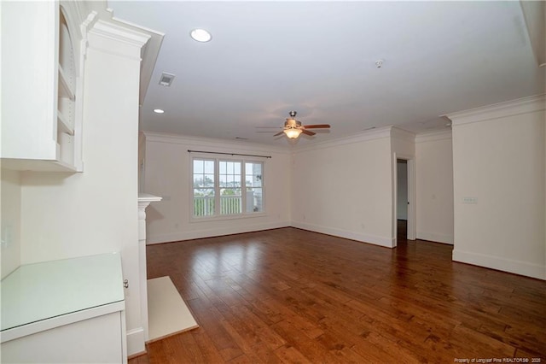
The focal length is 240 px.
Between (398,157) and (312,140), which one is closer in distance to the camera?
(398,157)

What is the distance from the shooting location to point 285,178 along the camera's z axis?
25.9 ft

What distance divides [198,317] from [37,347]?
1.66 meters

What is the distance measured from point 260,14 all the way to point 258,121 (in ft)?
9.41

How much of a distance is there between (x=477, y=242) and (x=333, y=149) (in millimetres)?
3583

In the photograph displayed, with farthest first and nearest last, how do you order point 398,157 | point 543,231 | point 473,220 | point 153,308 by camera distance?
point 398,157 > point 473,220 > point 543,231 > point 153,308

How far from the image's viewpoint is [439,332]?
2207 mm

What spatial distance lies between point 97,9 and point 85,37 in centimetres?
22

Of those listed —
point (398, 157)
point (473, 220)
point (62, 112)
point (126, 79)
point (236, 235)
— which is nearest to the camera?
point (62, 112)

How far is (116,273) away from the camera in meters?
1.49

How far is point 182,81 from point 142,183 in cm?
364

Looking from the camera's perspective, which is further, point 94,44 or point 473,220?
point 473,220

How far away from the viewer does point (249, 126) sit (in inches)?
197

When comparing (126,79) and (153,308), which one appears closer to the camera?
(126,79)

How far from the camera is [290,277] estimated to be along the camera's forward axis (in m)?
3.56

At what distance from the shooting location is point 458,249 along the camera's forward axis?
423 cm

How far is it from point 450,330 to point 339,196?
4245 mm

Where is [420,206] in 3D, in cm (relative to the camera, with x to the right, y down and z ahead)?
(364, 60, 592)

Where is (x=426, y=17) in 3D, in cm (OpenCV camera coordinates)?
(114, -122, 178)

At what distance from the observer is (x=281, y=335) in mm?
2180

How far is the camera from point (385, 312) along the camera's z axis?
8.41ft

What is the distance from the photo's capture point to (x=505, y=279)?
3.46 metres

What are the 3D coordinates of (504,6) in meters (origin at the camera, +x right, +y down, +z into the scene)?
(1.63, -1.24, 1.69)
